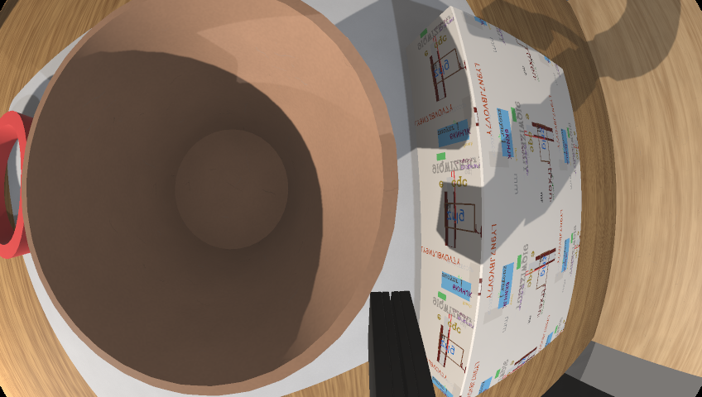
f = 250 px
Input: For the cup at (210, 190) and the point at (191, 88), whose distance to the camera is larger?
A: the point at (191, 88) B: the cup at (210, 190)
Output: B
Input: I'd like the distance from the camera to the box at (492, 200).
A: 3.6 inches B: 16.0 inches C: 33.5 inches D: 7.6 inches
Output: A
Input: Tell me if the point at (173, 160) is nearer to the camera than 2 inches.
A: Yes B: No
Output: B
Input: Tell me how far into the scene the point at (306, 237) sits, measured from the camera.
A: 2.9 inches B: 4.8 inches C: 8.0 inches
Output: A
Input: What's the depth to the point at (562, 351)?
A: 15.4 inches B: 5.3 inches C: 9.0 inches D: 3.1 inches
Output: C
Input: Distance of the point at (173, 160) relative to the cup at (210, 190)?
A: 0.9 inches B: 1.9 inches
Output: A
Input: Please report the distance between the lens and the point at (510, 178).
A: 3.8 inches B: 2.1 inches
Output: A
